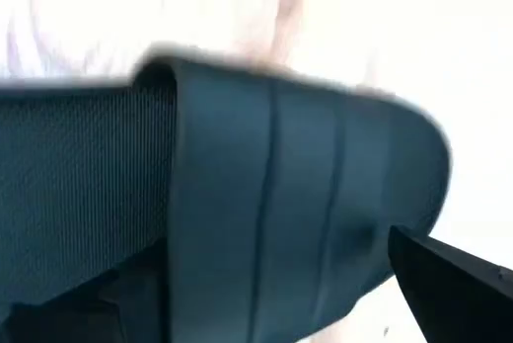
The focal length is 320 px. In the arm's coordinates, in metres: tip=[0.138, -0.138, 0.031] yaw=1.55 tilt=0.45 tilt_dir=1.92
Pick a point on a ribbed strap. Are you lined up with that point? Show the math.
Ribbed strap: at (340, 209)
Where the gripper would land: (288, 233)
Offset right in the image ≈ 0.023 m
Offset up in the image ≈ 0.006 m
Image right, in the arm's axes = (cos(yaw), sin(yaw)) = (cos(1.55), sin(1.55)) = (0.021, 1.000)
Image up, in the arm's axes = (-sin(yaw), cos(yaw)) = (-1.000, 0.021)
Move = offset right × image right + offset up × image up = 0.023 × (0.021, 1.000) + 0.006 × (-1.000, 0.021) = (-0.006, 0.023) m
Target = tip + move = (0.138, -0.138) + (-0.006, 0.023) = (0.132, -0.115) m
Distance to move = √((-0.006)² + 0.023²) = 0.024 m
Lined up (within 0.02 m)? 0.024 ≥ 0.02, so no
